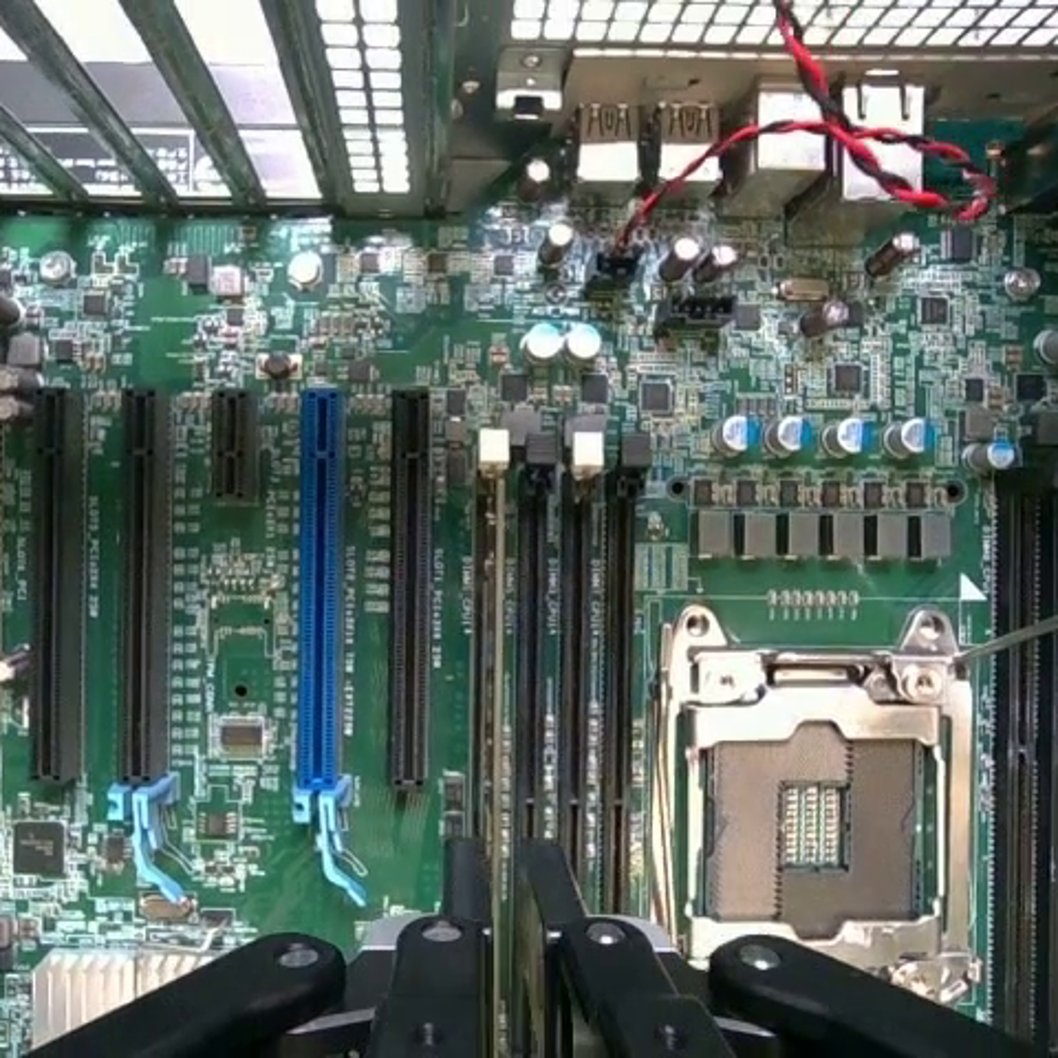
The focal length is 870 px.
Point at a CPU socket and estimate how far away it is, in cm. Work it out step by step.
Pixel: (825, 761)
Opposite edges: (684, 803), (972, 805)
Size in pixels = √((972 − 684)² + (805 − 803)²) = 288 px
Physical size ≈ 7.0 cm
Distance = focal length × physical size ÷ size in pixels = 870 × 7.0 ÷ 288 = 21.1 cm
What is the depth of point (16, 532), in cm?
20.4
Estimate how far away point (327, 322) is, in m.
0.207
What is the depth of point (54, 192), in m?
0.199
